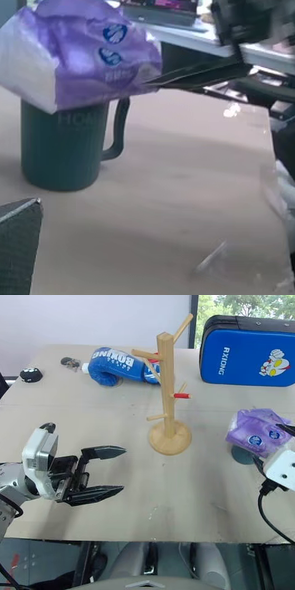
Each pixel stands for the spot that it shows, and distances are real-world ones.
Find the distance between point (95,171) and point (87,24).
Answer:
0.129 m
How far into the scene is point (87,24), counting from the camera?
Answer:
0.330 m
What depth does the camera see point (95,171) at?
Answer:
0.395 m
